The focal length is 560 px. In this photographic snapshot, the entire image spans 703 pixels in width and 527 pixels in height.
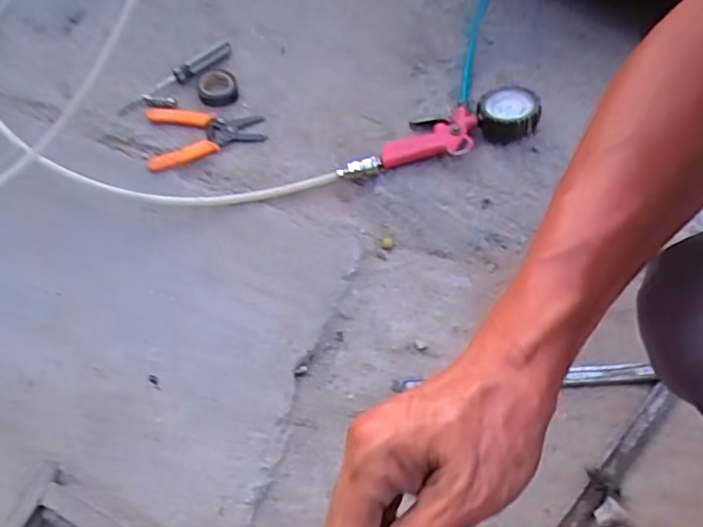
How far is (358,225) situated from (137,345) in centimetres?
28.5

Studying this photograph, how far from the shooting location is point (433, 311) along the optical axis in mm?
626

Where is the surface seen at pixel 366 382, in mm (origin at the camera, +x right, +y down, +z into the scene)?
(15, 124, 588)

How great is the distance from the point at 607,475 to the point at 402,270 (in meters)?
0.282

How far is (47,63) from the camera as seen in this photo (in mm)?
791

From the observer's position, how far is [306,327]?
0.607 m

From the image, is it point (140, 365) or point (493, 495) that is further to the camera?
point (140, 365)

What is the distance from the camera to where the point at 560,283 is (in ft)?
0.906

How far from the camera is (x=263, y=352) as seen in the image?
1.935ft

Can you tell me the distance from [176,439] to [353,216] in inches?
12.60

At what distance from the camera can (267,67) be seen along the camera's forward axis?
2.479 ft

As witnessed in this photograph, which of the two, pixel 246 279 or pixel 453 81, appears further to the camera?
pixel 453 81

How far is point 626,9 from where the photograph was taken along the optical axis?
0.859 m

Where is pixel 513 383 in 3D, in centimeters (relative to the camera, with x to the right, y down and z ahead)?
(7.4, 5.5, 26.3)

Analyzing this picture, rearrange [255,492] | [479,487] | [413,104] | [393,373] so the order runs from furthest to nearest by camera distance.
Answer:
1. [413,104]
2. [393,373]
3. [255,492]
4. [479,487]

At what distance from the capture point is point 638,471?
21.21 inches

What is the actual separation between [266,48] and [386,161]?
266 millimetres

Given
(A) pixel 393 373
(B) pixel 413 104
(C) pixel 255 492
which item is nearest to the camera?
(C) pixel 255 492

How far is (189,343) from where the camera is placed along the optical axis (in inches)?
23.13

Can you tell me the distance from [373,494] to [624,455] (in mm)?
390

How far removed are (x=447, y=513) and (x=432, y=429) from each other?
1.39 inches

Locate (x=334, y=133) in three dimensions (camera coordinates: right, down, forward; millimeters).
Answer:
(-22, -166, 710)

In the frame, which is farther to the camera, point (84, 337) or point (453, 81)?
point (453, 81)
